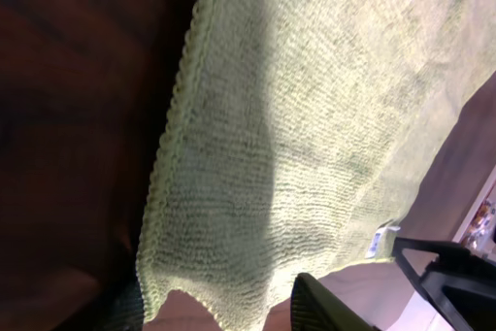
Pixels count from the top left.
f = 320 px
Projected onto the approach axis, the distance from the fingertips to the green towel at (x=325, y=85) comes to 2.2 inches.
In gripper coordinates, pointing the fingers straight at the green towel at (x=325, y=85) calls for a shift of 1.7 inches right and 1.9 inches up.
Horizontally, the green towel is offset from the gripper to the right.
